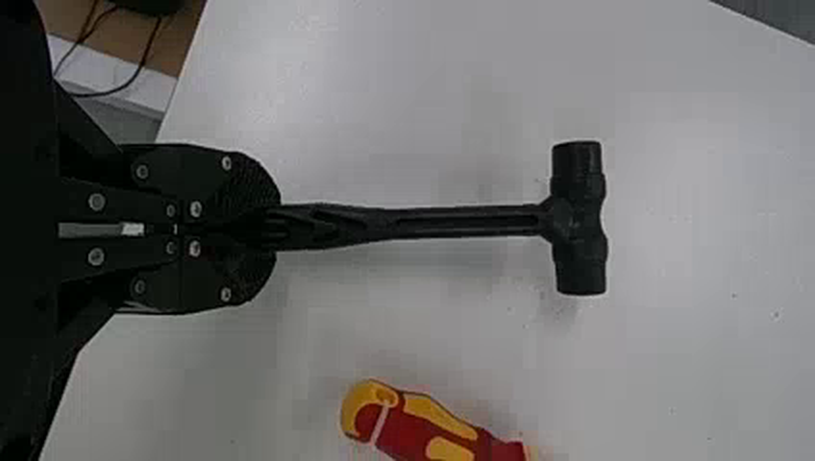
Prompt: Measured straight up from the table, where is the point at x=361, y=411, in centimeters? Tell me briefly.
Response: It's 2.9 cm up.

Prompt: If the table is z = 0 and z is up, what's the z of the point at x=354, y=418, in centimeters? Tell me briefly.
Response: Its height is 2.9 cm.

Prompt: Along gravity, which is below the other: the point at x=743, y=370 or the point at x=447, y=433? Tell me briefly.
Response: The point at x=743, y=370 is lower.

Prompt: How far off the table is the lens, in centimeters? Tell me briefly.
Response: The camera is at 22.1 cm.

